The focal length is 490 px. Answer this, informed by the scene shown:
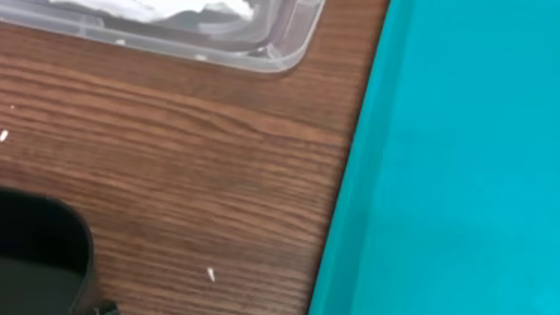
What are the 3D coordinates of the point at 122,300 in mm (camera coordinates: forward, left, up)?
(198, 59, -55)

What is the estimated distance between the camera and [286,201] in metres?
0.22

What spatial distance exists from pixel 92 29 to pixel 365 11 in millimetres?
154

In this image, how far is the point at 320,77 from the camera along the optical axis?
0.875ft

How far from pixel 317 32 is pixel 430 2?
0.08 m

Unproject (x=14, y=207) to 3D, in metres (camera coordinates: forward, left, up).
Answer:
(0.179, 0.088, -0.017)

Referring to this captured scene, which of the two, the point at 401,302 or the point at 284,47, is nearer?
the point at 401,302

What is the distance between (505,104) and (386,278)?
0.423 feet

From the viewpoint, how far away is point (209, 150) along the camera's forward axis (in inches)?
9.35

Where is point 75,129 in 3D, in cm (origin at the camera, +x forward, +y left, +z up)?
(24.2, 9.2, 1.3)

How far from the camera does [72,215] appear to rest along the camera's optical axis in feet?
0.56

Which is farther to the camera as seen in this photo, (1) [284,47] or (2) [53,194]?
(1) [284,47]

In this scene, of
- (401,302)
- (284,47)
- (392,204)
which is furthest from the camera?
(284,47)

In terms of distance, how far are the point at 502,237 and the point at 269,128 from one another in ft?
0.41

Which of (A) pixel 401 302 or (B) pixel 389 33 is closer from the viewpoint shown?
(A) pixel 401 302

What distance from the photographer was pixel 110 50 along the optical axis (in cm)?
27.2

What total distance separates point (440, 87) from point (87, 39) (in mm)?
191

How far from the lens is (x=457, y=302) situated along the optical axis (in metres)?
0.20

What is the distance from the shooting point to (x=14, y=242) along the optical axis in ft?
0.66

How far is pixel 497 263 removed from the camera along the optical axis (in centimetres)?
20.6

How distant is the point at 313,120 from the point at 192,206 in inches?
2.88

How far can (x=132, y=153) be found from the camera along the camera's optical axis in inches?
9.26

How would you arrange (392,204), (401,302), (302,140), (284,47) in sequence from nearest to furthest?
(401,302) < (392,204) < (302,140) < (284,47)
